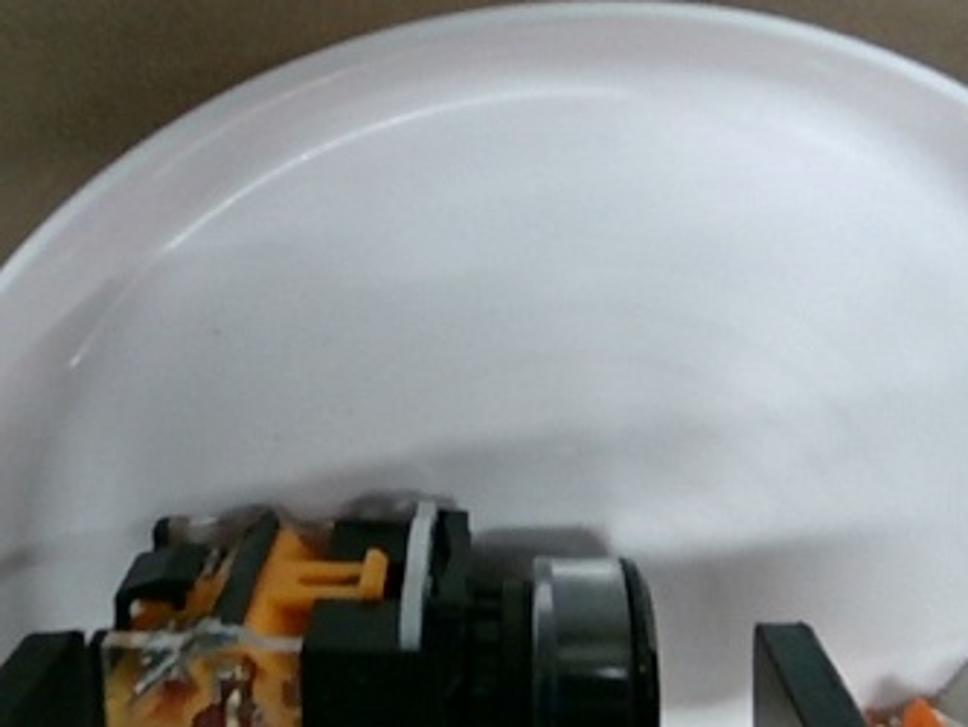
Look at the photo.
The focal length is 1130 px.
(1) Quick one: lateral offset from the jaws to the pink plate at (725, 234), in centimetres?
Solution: right: 4.1 centimetres
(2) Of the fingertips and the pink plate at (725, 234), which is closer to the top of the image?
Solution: the pink plate at (725, 234)
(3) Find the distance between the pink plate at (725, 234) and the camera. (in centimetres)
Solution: ~14.7 centimetres
